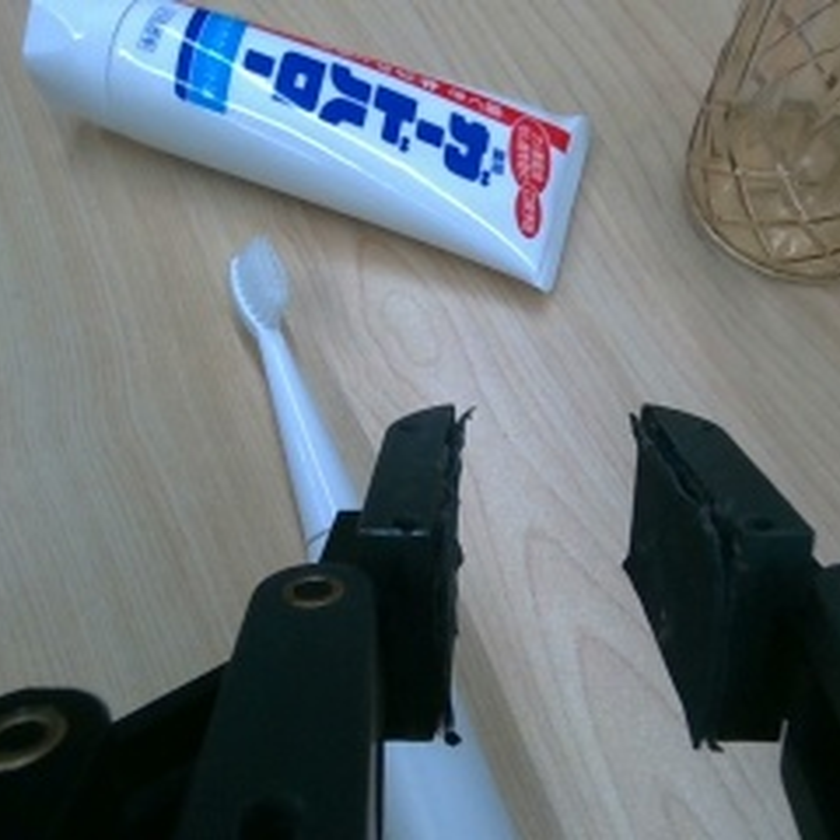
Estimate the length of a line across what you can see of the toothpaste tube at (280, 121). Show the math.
True span ≈ 15.2 cm
Edges: (26, 49), (571, 205)
Span in pixels = √((571 - 26)² + (205 - 49)²) = 567 px
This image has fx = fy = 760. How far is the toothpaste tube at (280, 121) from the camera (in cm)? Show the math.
Distance = focal length · true span / span in pixels = 760 · 15.2 / 567 = 20.4 cm
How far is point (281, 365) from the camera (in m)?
0.195
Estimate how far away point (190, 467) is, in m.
0.195
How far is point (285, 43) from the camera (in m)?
0.205
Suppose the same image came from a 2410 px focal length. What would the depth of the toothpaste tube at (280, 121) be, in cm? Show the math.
Distance = focal length · true span / span in pixels = 2410 · 15.2 / 567 = 64.6 cm
